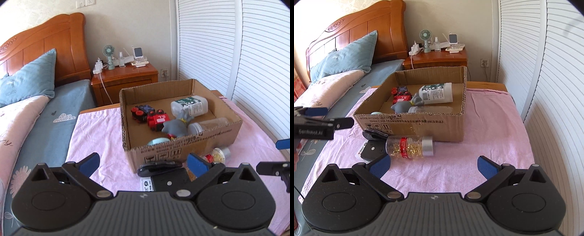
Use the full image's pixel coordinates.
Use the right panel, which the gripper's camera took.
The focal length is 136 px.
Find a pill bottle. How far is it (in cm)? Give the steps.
Pixel: (410, 147)
Edges: (410, 136), (410, 158)
Size in pixels = 158 - 136 = 22 px
Real size ≈ 4.2 cm
Depth = focal length * real size / size in pixels = 136 * 4.2 / 22 = 26.0 cm
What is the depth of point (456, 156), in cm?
26.0
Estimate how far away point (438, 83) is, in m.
0.452
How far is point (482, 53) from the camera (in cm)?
112.7
